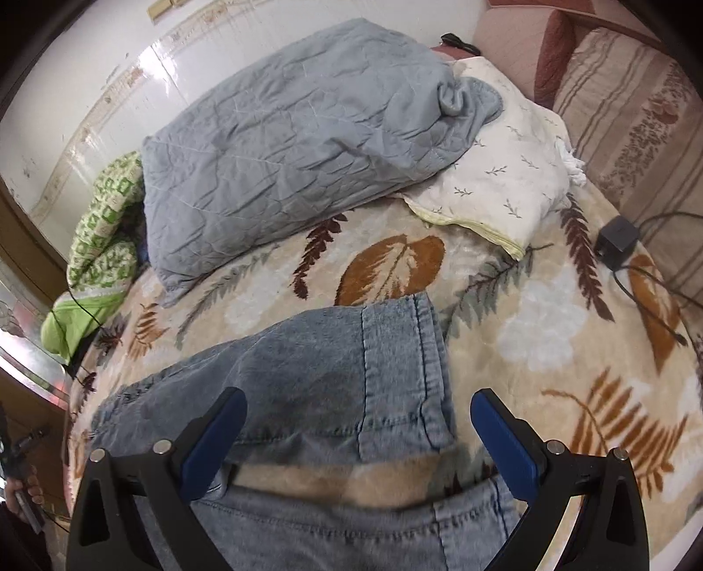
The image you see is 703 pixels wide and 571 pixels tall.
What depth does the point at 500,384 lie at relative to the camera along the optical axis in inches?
8.00

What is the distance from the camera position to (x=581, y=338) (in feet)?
0.622

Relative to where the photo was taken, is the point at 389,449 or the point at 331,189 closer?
the point at 389,449

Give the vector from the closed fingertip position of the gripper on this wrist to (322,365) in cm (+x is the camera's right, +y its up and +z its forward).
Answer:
(-3.2, -1.3, 11.2)

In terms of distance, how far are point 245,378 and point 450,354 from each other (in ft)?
0.583

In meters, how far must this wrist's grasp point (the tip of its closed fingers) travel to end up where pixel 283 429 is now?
0.111

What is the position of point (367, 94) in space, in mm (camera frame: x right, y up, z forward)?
(14, 277, 265)

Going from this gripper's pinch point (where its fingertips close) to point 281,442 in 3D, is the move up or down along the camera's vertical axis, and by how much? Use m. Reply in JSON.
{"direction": "down", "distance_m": 0.069}

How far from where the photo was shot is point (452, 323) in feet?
0.776

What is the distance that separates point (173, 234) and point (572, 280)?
56.9 centimetres

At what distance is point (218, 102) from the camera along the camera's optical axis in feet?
1.091

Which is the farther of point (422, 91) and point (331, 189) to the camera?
point (331, 189)

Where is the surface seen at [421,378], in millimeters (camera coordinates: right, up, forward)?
(52, -55, 209)

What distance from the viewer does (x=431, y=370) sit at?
210 millimetres

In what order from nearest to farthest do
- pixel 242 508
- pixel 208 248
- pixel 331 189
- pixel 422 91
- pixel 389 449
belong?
1. pixel 389 449
2. pixel 242 508
3. pixel 422 91
4. pixel 331 189
5. pixel 208 248

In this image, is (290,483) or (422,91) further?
(422,91)

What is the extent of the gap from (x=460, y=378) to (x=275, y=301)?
249 mm

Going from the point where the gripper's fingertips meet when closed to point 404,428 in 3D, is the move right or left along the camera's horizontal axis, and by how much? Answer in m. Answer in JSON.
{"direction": "right", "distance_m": 0.030}

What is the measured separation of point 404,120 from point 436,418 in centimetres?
31.2

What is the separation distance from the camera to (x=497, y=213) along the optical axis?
0.849 ft

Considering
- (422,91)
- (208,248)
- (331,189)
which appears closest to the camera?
(422,91)

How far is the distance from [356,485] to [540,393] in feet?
0.559

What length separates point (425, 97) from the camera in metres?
0.241

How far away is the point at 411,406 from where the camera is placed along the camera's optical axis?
18.9 cm

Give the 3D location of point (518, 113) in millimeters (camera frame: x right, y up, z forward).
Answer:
(223, 272, 247)

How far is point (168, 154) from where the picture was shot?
36.8cm

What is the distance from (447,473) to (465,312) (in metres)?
0.143
